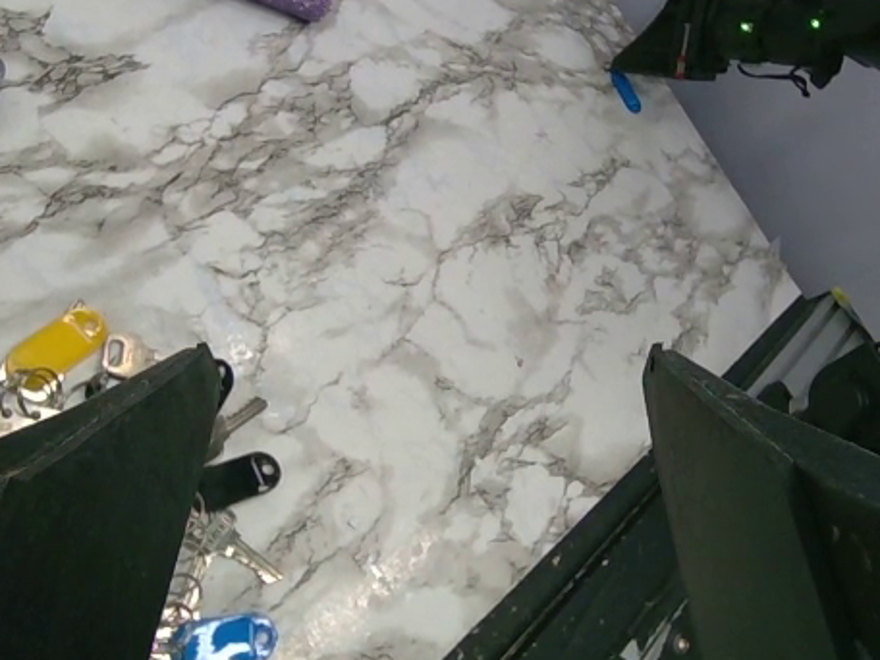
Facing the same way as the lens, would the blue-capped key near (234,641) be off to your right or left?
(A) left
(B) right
A
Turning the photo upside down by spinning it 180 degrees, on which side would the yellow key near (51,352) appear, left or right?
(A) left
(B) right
B
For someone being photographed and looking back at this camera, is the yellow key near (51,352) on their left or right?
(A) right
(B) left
A
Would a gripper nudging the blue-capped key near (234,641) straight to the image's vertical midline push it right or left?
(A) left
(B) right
B
